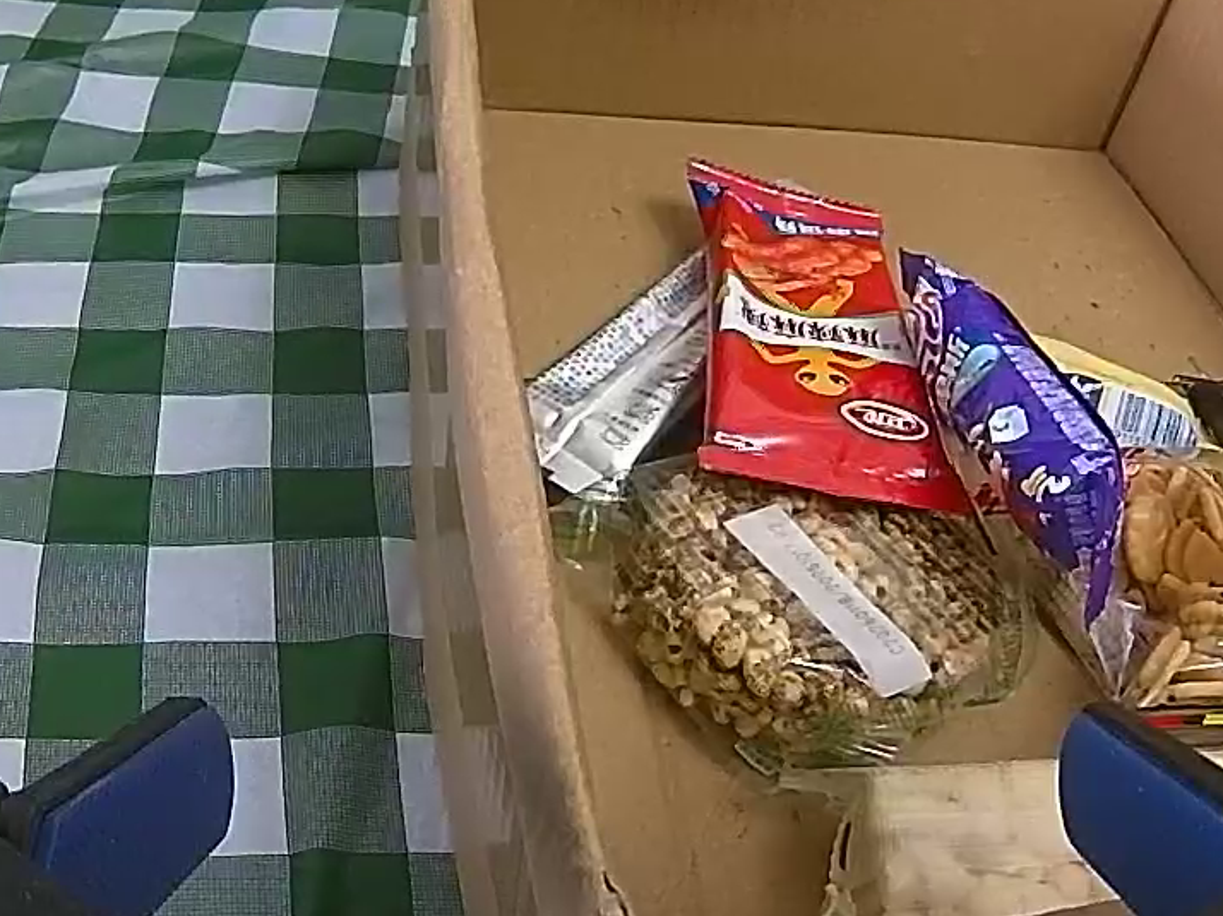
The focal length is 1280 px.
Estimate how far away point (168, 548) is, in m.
0.316
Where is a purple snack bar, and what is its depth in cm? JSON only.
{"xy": [1006, 410], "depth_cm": 28.4}
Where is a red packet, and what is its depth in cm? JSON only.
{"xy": [816, 394], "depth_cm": 30.8}
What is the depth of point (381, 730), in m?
0.292
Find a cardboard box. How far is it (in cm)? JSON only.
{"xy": [1081, 108], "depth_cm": 47.1}
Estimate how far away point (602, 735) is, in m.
0.266
